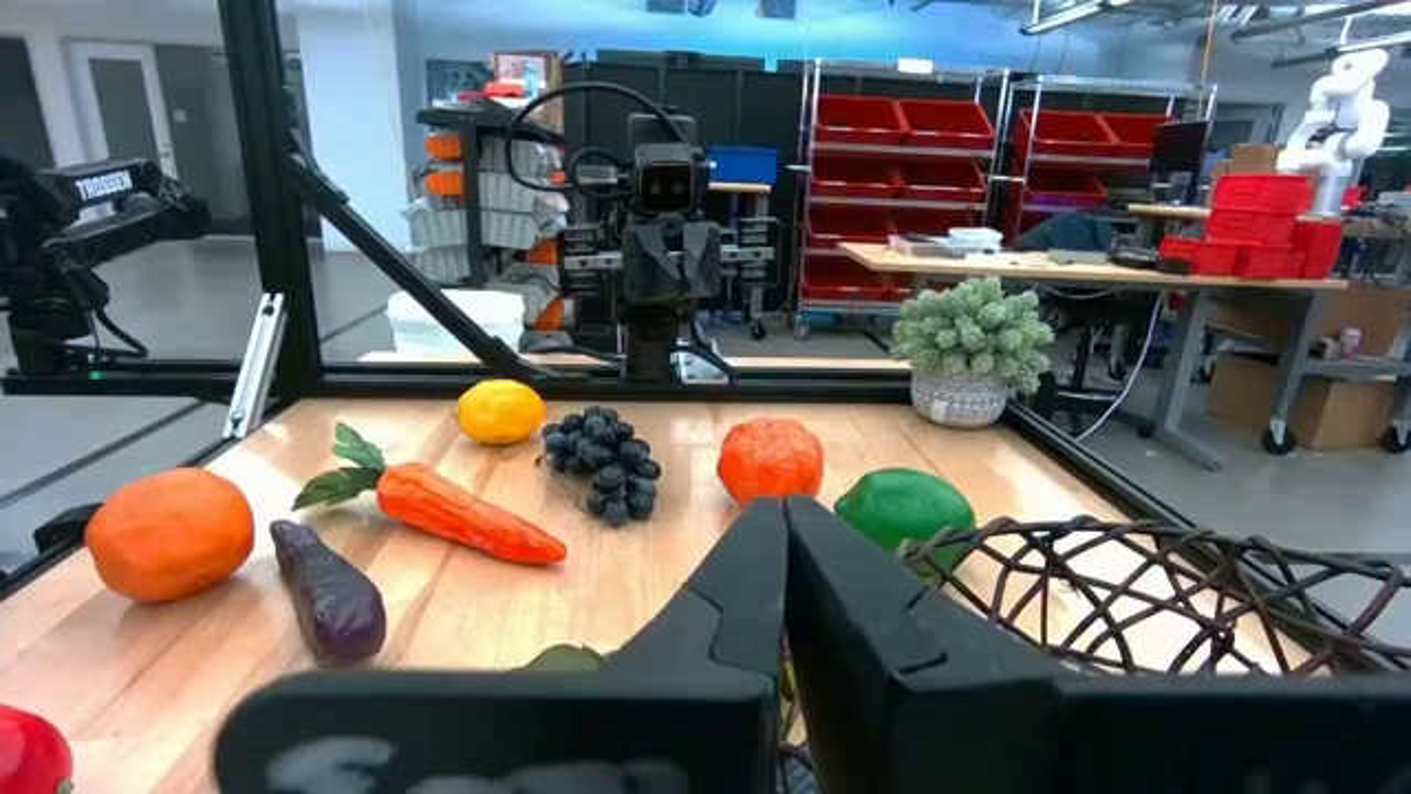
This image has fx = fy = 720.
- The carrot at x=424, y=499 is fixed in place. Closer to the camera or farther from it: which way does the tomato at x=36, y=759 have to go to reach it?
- farther
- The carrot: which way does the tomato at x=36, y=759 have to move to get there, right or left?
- right
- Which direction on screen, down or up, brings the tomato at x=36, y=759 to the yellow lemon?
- up
